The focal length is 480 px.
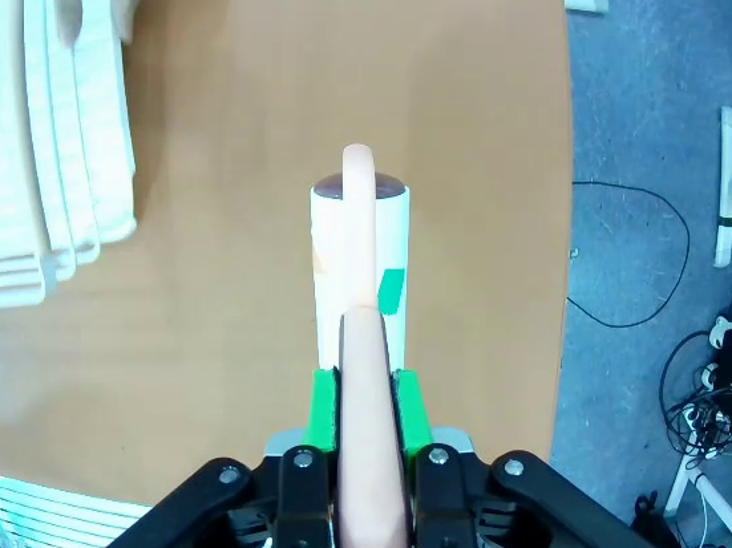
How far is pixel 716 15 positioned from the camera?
1.058 metres

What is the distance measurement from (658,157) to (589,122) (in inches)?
9.56

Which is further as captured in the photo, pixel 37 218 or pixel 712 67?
pixel 712 67

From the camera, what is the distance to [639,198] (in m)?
1.210

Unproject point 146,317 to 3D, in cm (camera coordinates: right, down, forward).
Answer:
(-20.8, 4.1, 42.5)

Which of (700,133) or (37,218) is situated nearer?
(37,218)

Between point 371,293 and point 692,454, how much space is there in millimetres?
1753

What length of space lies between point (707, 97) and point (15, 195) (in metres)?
1.621

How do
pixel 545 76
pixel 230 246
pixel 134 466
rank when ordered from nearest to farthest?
1. pixel 545 76
2. pixel 230 246
3. pixel 134 466

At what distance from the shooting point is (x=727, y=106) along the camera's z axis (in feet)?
3.687

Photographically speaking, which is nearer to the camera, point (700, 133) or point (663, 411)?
point (700, 133)

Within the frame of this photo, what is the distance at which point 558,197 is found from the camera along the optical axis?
1.250 ft

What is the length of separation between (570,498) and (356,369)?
0.073 metres

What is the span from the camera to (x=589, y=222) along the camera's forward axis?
4.044ft

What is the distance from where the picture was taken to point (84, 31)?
0.328 m

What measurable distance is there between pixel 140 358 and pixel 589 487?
1.538m

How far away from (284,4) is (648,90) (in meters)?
1.204

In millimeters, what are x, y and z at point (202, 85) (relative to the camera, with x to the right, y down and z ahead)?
(-140, -162, 376)

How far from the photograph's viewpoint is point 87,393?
1.476ft

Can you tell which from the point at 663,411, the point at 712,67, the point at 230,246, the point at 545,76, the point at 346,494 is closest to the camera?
the point at 346,494

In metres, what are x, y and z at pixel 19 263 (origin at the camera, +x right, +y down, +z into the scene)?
(-0.350, -0.013, 0.400)

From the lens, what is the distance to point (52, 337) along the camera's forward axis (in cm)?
43.8

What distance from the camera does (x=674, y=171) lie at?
3.887 ft
